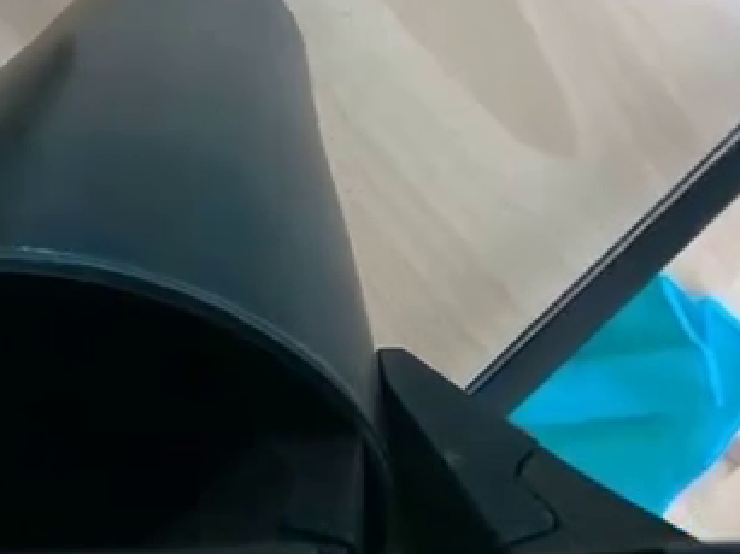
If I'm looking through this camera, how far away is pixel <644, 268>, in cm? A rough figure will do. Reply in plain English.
That's 21 centimeters.
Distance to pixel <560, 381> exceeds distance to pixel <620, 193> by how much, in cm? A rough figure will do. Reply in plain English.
My estimate is 13 centimeters.
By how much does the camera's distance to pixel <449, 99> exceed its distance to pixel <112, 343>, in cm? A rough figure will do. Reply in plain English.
Looks like 8 centimeters.
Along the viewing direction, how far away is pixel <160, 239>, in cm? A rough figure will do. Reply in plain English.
8 centimeters from the camera.
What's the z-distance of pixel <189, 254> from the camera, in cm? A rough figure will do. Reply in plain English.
8 centimeters or so.
